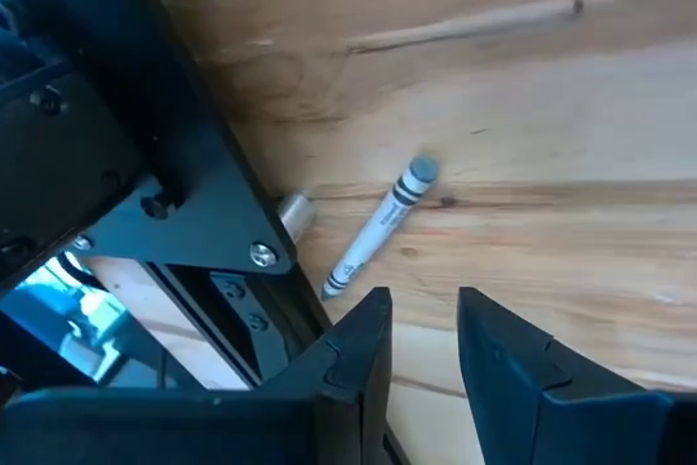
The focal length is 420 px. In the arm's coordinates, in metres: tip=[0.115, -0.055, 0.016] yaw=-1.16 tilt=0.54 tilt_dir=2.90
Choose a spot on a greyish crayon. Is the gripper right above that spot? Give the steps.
Greyish crayon: at (377, 225)
Going straight down, the gripper lands at: (458, 226)
Gap right in the image ~ -0.025 m
Gap up in the image ~ -0.002 m
Image right, in the arm's axes = (cos(yaw), sin(yaw)) = (cos(-1.16), sin(-1.16)) = (0.399, -0.917)
Image up, in the arm's axes = (-sin(yaw), cos(yaw)) = (0.917, 0.399)
Move = gap right * image right + gap up * image up = -0.025 * (0.399, -0.917) + (-0.002) * (0.917, 0.399) = (-0.012, 0.022) m
Target = tip + move = (0.115, -0.055) + (-0.012, 0.022) = (0.103, -0.033) m
Length of the move = sqrt((-0.012)**2 + 0.022**2) = 0.025 m
Lined up (within 0.02 m)? 0.025 >= 0.02, so no
